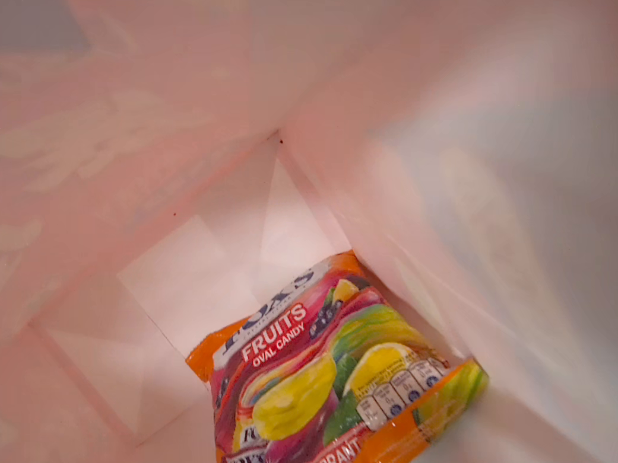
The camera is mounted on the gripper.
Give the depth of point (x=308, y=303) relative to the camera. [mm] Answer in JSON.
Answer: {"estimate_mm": 239}
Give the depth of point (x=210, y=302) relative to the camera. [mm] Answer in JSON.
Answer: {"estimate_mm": 275}
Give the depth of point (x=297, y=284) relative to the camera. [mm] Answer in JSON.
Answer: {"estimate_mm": 252}
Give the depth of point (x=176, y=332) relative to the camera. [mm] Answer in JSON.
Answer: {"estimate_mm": 271}
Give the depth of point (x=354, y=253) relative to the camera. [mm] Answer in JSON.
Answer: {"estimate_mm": 259}
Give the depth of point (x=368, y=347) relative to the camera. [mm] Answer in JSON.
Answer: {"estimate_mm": 206}
